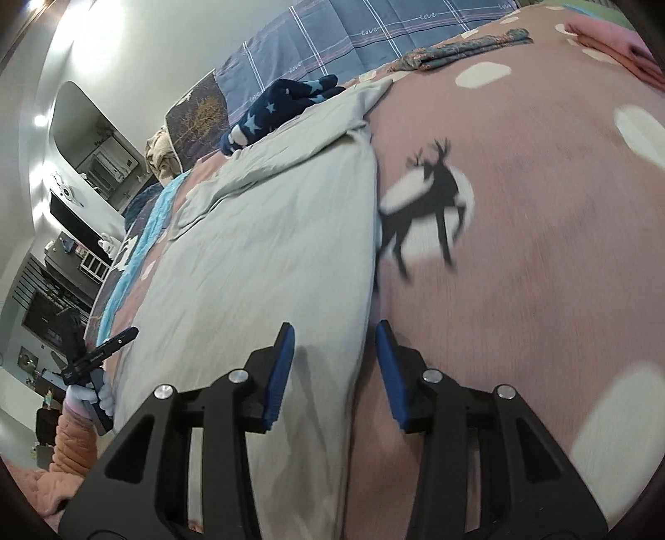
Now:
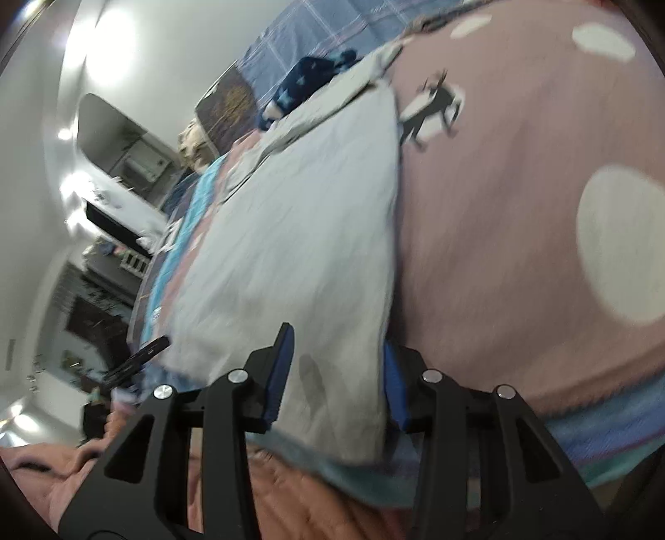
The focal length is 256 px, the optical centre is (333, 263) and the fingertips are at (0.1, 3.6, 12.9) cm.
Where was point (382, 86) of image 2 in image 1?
[361, 143]
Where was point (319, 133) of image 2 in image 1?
[281, 188]
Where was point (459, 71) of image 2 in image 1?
[466, 148]
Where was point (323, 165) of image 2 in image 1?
[282, 237]
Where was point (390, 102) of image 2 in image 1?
[369, 172]
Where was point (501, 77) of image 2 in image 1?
[526, 177]
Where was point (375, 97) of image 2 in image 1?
[352, 159]
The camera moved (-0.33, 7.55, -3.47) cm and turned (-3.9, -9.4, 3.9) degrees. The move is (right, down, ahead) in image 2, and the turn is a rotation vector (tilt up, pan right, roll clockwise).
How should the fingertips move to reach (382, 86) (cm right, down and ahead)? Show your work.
Same point in image 1: (361, 143)
Lens distortion: too large to triangulate
Depth ≈ 22.4 cm
Right of the camera ≈ 5.3 cm
Down from the camera ≈ -19.2 cm
From the fingertips = (right, down, depth) − fingertips = (5.3, -19.2, 22.4) − (0.1, 3.6, 12.9) = (5.2, -22.8, 9.5) cm
If I closed now, would that point be between the fingertips? no
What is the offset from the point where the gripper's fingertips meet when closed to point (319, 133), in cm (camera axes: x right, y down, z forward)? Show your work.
Same point in image 1: (281, 188)
Lens distortion: too large to triangulate
Depth ≈ 29.8 cm
Right of the camera ≈ -1.7 cm
Down from the camera ≈ -16.7 cm
From the fingertips = (right, down, depth) − fingertips = (-1.7, -16.7, 29.8) − (0.1, 3.6, 12.9) = (-1.8, -20.3, 16.9) cm
If I closed now, would that point be between the fingertips? no
